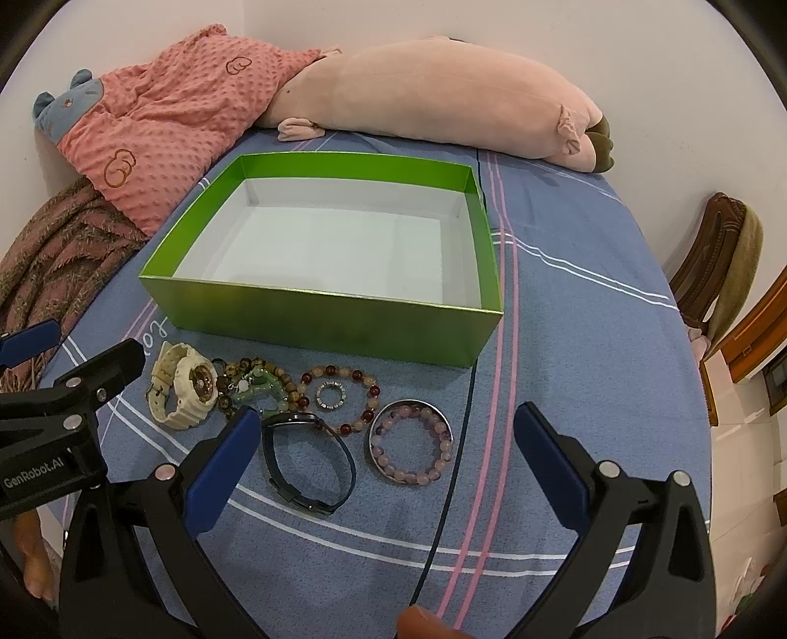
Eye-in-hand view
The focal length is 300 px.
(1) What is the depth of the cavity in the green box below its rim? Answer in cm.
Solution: 7.0 centimetres
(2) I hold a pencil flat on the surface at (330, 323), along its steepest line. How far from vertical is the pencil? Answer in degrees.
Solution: 1°
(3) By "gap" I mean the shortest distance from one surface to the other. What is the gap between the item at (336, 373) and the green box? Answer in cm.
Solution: 1.0 centimetres
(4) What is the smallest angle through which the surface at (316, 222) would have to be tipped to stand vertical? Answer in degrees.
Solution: 89°
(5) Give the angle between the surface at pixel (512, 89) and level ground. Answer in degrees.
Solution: 57°
